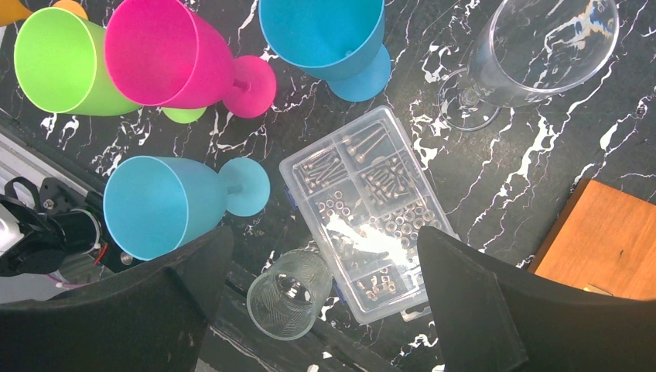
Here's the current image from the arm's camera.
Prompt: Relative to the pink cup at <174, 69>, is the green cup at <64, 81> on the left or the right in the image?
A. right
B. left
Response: B. left

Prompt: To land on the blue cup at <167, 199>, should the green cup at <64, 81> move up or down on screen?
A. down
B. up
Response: A. down

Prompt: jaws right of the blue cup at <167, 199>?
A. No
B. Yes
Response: B. Yes

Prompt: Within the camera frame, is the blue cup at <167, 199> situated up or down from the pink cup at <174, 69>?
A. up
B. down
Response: B. down

